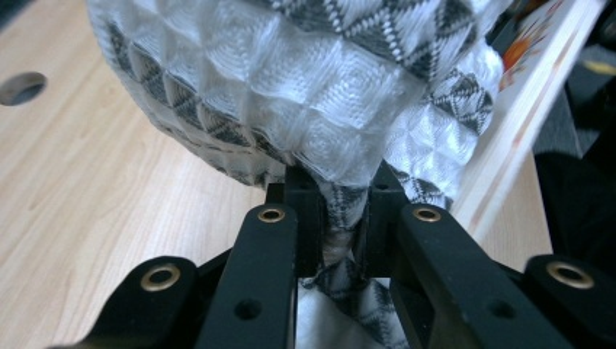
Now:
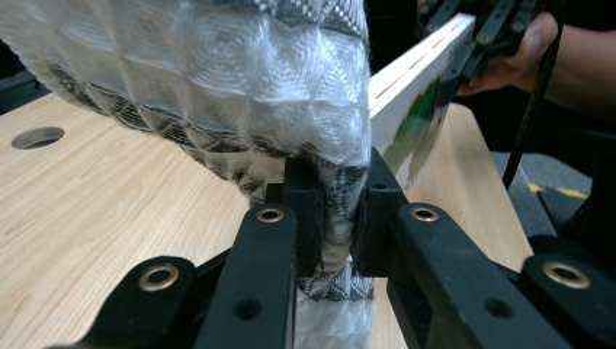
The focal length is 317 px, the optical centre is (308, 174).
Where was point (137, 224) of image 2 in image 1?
[150, 190]
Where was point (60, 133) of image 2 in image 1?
[42, 78]
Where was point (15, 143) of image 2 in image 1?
[2, 97]
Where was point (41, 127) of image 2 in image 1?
[21, 72]
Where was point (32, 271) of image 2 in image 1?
[67, 245]
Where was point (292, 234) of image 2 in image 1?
on the gripper
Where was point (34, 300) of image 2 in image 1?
[78, 274]
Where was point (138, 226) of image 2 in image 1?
[151, 191]
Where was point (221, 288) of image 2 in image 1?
on the gripper
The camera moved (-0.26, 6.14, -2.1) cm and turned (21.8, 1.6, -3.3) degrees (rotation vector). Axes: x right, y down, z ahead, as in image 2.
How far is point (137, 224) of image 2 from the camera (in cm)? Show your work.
Match in image 1: (150, 190)
Lens distortion: small
With the camera's turn undone = (150, 190) rotated by (-21.8, -1.6, 3.3) degrees = (119, 310)
Shift in y = 310 - 224 = 86 px
Pixels from centre = 310 - 174 = 136 px
Depth = (focal length * move down - pixels from centre * move ahead) / shift = (317 * 6.14 - 136 * (-2.1)) / 86 = (1946.38 - (-285.6)) / 86 = 2231.98 / 86 = 26.0 cm
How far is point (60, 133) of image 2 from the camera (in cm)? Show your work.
Match in image 1: (42, 78)
Lens distortion: small
With the camera's turn undone = (42, 78) rotated by (-21.8, -1.6, 3.3) degrees = (43, 186)
Shift in y = 186 - 133 = 53 px
Pixels from centre = 186 - 174 = 12 px
Depth = (focal length * move down - pixels from centre * move ahead) / shift = (317 * 6.14 - 12 * (-2.1)) / 53 = (1946.38 - (-25.2)) / 53 = 1971.58 / 53 = 37.2 cm
